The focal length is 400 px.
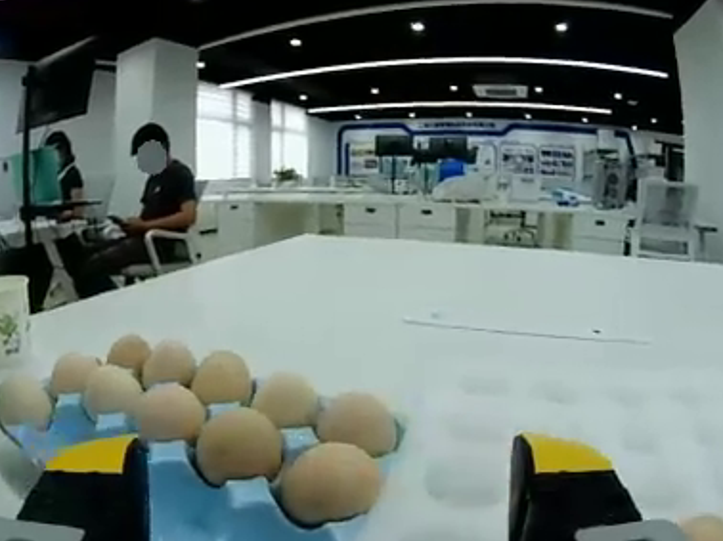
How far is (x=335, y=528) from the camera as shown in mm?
137

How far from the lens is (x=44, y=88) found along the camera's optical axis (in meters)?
1.169

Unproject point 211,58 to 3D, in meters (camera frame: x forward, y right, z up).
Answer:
(4.880, -2.090, 3.020)

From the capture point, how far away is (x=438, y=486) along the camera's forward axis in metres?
0.165

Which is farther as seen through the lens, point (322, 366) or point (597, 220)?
point (597, 220)

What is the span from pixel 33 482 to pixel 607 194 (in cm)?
357.7

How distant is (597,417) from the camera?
0.682 feet

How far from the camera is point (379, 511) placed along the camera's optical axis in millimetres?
149

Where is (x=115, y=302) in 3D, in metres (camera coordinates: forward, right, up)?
(0.508, -0.355, -0.051)

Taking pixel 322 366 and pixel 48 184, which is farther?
pixel 48 184

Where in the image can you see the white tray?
[609, 450]

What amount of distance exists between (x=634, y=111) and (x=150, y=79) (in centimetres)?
669.4

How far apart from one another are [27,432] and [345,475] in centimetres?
18.5

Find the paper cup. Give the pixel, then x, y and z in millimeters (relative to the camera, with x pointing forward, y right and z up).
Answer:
(0, 316), at (266, -336, -48)

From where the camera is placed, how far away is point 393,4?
3474mm

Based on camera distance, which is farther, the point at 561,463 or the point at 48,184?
the point at 48,184

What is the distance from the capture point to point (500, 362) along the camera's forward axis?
1.197ft

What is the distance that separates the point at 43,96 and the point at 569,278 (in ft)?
6.285

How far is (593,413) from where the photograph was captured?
21.2 cm
